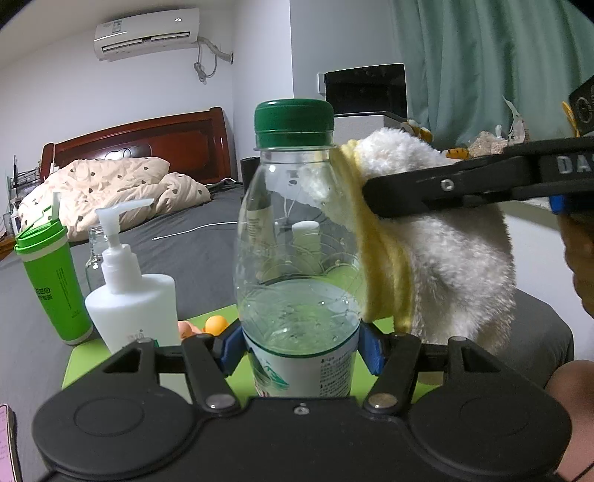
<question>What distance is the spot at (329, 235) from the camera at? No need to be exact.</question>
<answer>About 0.10 m</answer>
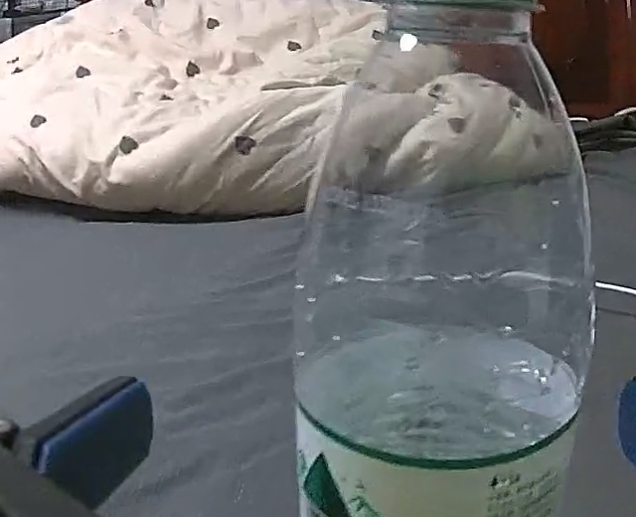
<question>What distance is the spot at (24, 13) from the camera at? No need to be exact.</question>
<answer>About 2.08 m</answer>
